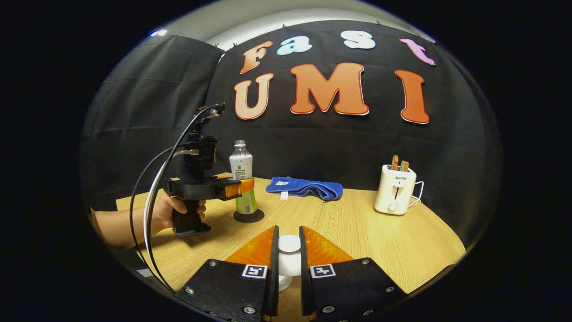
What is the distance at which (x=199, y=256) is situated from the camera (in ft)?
0.591

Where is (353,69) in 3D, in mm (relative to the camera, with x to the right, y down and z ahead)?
(297, -489, 448)

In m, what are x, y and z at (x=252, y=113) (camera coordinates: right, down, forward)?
(-0.192, -0.318, 0.719)

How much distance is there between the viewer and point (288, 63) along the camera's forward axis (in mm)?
587

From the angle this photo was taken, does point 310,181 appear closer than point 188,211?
No

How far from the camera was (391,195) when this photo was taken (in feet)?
1.049

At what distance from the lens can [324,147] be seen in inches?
23.48

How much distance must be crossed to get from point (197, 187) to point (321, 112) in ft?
1.849

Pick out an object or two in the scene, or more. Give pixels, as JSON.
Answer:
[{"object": "teacup lid", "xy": [289, 243]}]

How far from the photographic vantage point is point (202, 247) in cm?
20.9

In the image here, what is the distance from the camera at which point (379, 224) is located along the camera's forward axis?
0.960ft

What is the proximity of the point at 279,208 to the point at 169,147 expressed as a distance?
0.887 metres

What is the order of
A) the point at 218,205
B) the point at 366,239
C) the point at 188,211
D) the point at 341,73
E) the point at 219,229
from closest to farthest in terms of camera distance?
1. the point at 188,211
2. the point at 366,239
3. the point at 219,229
4. the point at 218,205
5. the point at 341,73

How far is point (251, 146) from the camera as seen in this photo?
0.764 metres

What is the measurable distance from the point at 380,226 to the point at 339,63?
0.753 m

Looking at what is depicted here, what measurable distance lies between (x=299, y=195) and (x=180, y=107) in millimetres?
992

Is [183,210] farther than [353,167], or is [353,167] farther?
[353,167]

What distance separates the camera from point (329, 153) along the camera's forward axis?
592 millimetres
